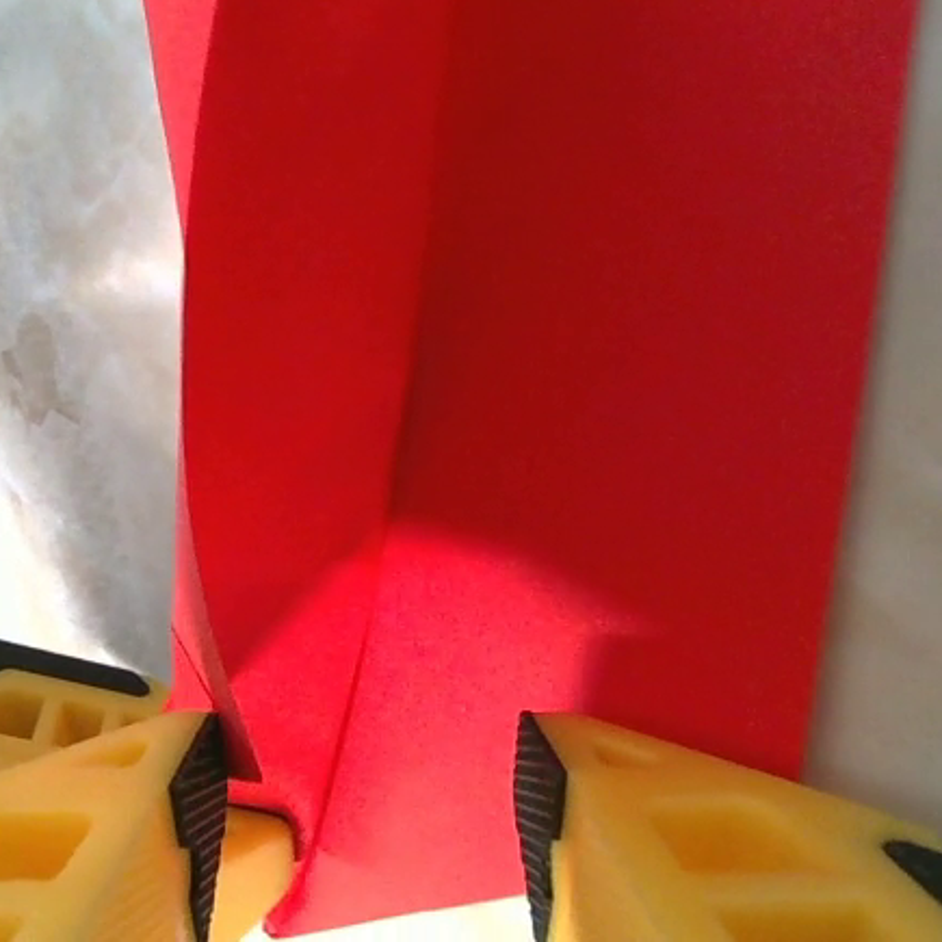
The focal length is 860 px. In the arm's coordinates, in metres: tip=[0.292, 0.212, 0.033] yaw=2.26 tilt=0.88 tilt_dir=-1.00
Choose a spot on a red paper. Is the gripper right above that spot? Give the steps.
Red paper: at (531, 174)
Going straight down, the gripper lands at: (484, 686)
Offset right in the picture ≈ 0.001 m
Offset up in the picture ≈ 0.060 m
Picture right, in the arm's axes = (cos(yaw), sin(yaw)) = (cos(2.26), sin(2.26)) = (-0.636, 0.772)
Picture up, in the arm's axes = (-sin(yaw), cos(yaw)) = (-0.772, -0.636)
Move = offset right * picture right + offset up * picture up = 0.001 * (-0.636, 0.772) + 0.060 * (-0.772, -0.636) = (-0.047, -0.037) m
New position = tip + move = (0.292, 0.212) + (-0.047, -0.037) = (0.245, 0.175) m
Distance to move = sqrt((-0.047)^2 + (-0.037)^2) = 0.060 m
Lined up (within 0.02 m)? 0.060 >= 0.02, so no
